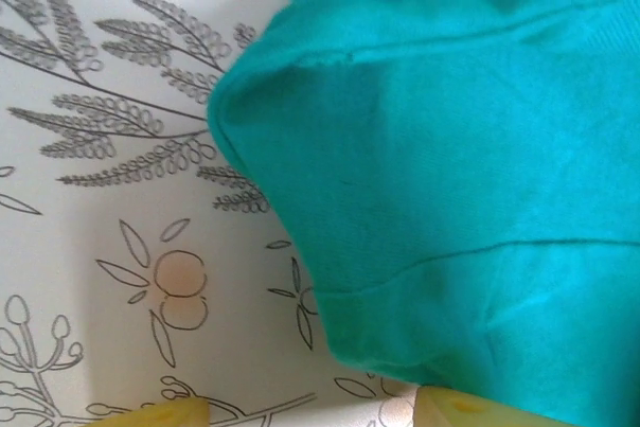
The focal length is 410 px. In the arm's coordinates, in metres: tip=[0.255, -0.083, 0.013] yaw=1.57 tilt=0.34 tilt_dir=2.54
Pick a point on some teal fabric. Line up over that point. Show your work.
Teal fabric: at (441, 148)
Spot straight below the gripper: (310, 400)
Gap right in the image ≈ 0.026 m
Gap up in the image ≈ 0.056 m
Image right, in the arm's axes = (cos(yaw), sin(yaw)) = (cos(1.57), sin(1.57)) = (0.001, 1.000)
Image up, in the arm's axes = (-sin(yaw), cos(yaw)) = (-1.000, 0.001)
Move = gap right * image right + gap up * image up = 0.026 * (0.001, 1.000) + 0.056 * (-1.000, 0.001) = (-0.056, 0.026) m
Goal = tip + move = (0.255, -0.083) + (-0.056, 0.026) = (0.199, -0.057) m
Length of the move = sqrt((-0.056)^2 + 0.026^2) = 0.062 m
Lined up to begin with (within 0.02 m)? 0.062 >= 0.02, so no
